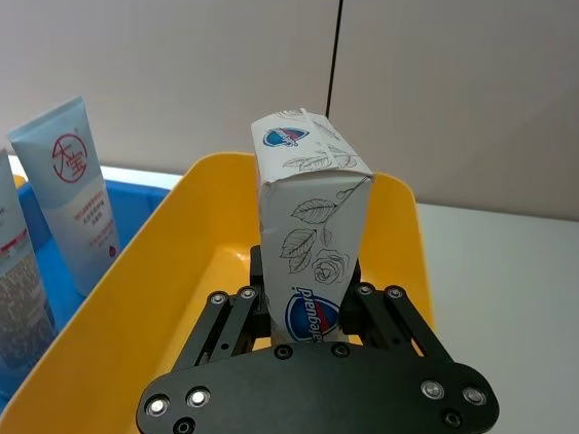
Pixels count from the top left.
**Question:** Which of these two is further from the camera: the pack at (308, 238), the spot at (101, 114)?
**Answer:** the spot at (101, 114)

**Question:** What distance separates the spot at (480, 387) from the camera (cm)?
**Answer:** 10.9 centimetres

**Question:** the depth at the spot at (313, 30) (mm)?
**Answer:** 440 millimetres

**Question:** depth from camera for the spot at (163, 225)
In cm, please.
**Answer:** 31.5 centimetres

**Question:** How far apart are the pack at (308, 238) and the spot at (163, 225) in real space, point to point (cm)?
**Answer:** 21.9 centimetres

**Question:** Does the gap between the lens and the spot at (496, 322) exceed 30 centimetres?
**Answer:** yes

